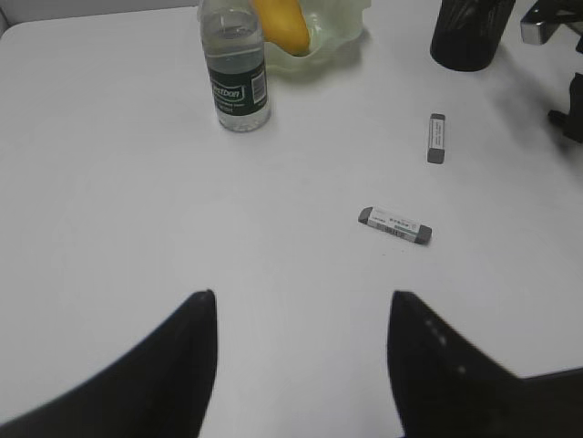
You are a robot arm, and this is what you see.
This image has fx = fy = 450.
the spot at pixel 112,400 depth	0.070 metres.
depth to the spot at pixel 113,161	0.467 metres.
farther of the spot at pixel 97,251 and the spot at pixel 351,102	The spot at pixel 351,102.
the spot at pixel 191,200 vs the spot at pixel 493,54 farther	The spot at pixel 493,54.
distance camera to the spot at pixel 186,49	0.589 metres.
